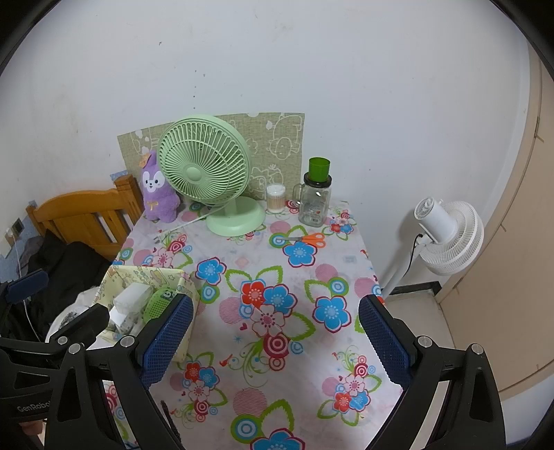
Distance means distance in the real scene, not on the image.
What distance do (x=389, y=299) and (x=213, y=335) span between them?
122.3cm

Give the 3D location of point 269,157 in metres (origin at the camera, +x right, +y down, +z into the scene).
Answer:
(-0.017, -0.235, 0.603)

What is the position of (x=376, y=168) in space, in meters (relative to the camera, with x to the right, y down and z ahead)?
(0.332, -0.227, 0.619)

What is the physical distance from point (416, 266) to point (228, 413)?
1191mm

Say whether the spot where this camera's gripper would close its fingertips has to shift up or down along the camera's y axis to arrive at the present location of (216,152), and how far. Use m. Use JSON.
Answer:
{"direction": "up", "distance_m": 0.192}

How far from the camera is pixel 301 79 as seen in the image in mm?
441

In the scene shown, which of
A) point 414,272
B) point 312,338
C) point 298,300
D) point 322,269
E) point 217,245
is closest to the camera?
point 312,338

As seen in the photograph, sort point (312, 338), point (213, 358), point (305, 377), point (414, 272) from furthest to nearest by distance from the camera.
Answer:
point (414, 272), point (312, 338), point (213, 358), point (305, 377)

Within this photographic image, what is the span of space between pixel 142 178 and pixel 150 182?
51mm

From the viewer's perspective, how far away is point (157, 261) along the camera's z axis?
1.652ft

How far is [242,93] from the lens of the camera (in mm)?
468

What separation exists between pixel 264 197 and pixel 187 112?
0.371 m

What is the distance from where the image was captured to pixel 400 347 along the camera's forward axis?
2.71 inches

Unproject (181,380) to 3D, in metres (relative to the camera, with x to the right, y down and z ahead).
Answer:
(-0.171, 0.261, 0.297)

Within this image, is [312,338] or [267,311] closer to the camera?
[312,338]

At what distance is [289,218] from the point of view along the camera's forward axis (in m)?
0.623

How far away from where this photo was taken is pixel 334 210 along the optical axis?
653 millimetres

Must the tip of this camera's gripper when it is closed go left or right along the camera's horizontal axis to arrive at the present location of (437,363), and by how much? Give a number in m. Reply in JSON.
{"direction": "right", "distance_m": 0.061}

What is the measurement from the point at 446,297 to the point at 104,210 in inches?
76.10

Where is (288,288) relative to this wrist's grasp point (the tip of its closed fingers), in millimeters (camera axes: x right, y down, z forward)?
(27, 75, 322)

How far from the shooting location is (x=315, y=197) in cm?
52.6

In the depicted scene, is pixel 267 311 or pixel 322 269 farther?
pixel 322 269

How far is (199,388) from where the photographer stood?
0.949ft

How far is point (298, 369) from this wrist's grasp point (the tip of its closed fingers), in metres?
0.279

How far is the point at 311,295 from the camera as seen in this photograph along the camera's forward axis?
43.7 cm

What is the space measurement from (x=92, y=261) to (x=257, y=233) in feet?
2.837

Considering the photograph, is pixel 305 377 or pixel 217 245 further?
pixel 217 245
